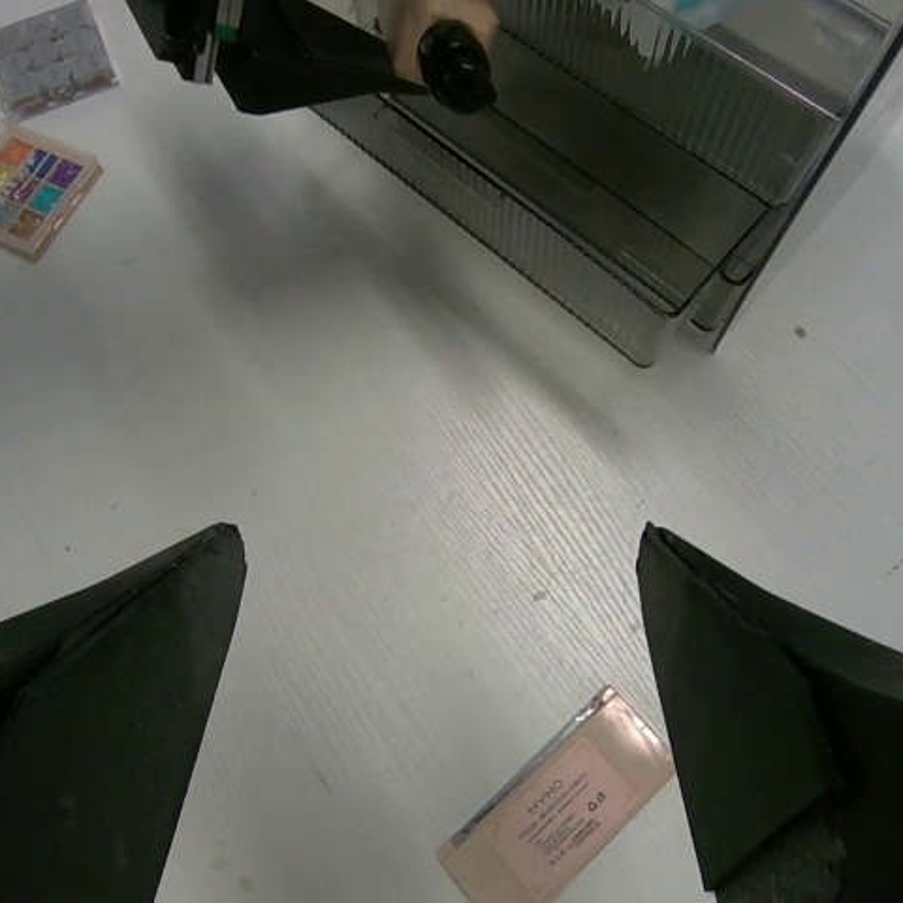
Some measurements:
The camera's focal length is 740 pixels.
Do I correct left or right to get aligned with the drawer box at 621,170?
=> right
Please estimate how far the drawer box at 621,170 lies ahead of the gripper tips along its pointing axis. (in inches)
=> about 10.0 inches
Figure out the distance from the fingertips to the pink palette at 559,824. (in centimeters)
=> about 21.9 centimeters
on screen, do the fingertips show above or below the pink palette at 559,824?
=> above
